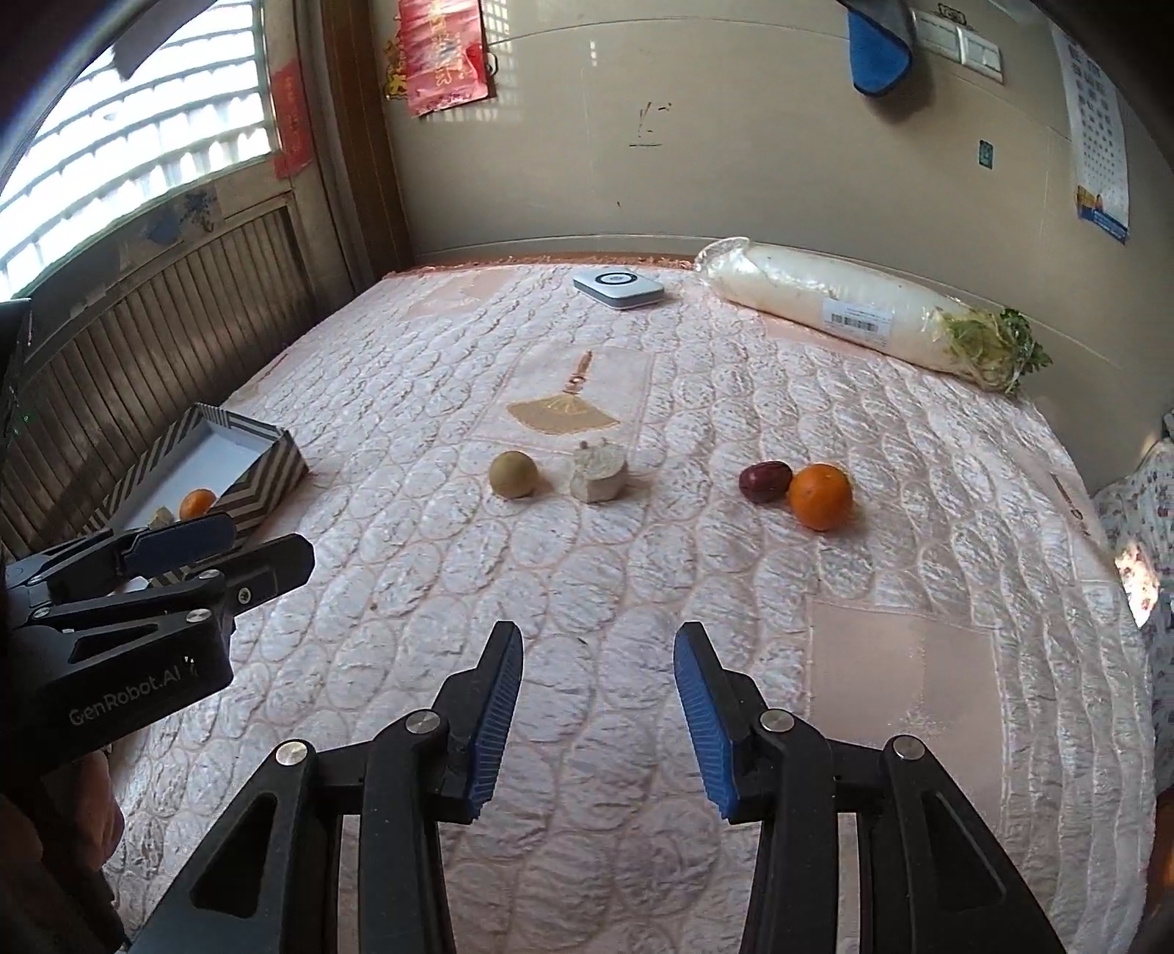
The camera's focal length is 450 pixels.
1. Is pulling the dark red fruit seen at (764, 481) to the left in the photo a way to move it away from the tan round fruit seen at (511, 472)?
no
2. Would a rightward swipe starting at the bagged radish, as seen by the camera, head toward the tan round fruit seen at (511, 472)?
no
